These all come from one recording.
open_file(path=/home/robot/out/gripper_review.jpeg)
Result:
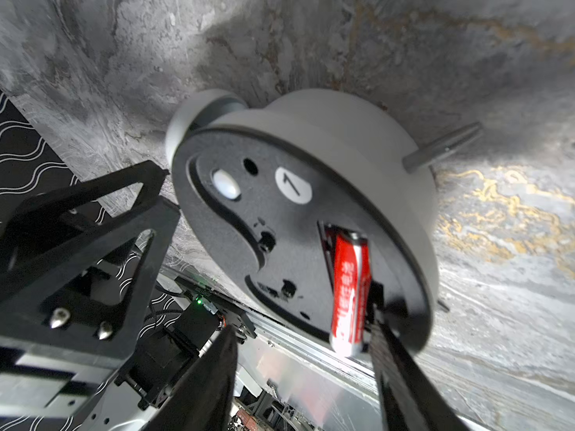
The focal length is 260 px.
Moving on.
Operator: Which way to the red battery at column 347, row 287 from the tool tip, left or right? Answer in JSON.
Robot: {"answer": "right"}
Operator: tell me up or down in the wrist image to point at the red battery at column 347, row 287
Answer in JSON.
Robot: {"answer": "up"}
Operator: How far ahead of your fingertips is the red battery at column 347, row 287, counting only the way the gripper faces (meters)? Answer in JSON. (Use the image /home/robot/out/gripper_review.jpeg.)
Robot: {"answer_m": 0.007}
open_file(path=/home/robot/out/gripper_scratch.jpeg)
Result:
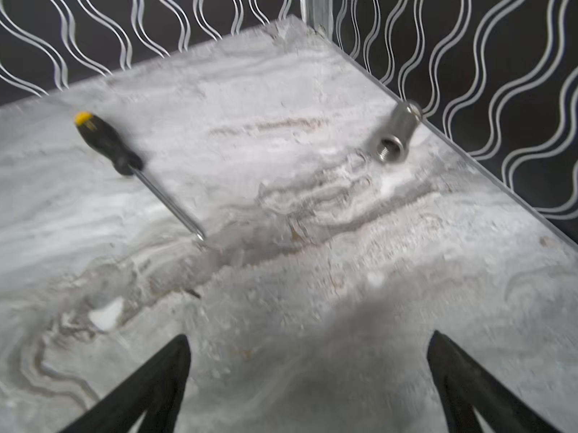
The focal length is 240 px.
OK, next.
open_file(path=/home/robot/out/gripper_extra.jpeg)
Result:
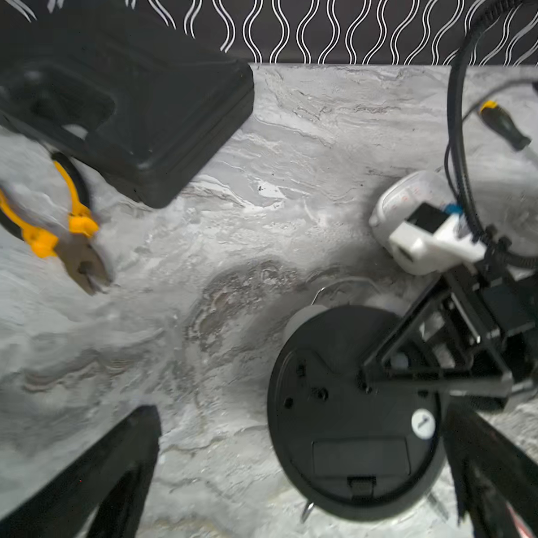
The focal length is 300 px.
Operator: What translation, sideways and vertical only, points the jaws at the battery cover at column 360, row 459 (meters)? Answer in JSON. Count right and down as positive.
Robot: {"right_m": 0.031, "down_m": 0.084}
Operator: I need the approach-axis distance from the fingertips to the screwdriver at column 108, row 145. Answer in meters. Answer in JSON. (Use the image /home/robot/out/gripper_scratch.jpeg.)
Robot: {"answer_m": 0.169}
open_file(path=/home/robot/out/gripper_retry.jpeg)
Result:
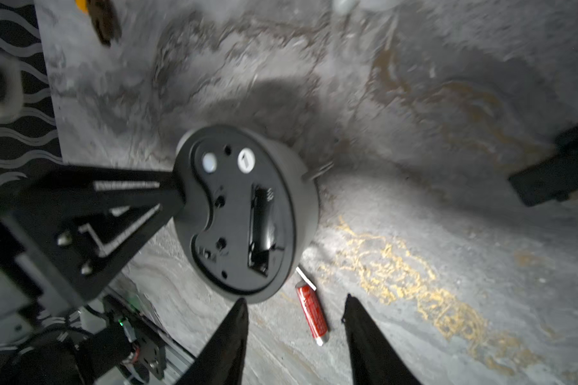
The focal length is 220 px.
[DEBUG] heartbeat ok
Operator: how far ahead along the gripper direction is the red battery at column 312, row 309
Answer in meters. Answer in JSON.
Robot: {"answer_m": 0.055}
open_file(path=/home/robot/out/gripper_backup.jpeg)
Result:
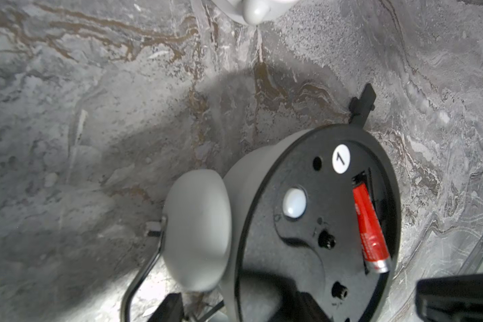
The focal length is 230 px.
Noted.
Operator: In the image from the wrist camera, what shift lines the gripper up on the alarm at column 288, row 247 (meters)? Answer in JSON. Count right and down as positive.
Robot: {"right_m": 0.020, "down_m": -0.023}
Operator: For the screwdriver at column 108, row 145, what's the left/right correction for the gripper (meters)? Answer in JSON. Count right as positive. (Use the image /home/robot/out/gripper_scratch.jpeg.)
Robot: {"right_m": -0.197}
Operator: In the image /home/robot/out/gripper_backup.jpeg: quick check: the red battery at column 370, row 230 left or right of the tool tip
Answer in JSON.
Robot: {"answer": "right"}
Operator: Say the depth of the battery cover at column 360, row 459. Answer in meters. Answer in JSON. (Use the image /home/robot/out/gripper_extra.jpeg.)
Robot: {"answer_m": 0.169}
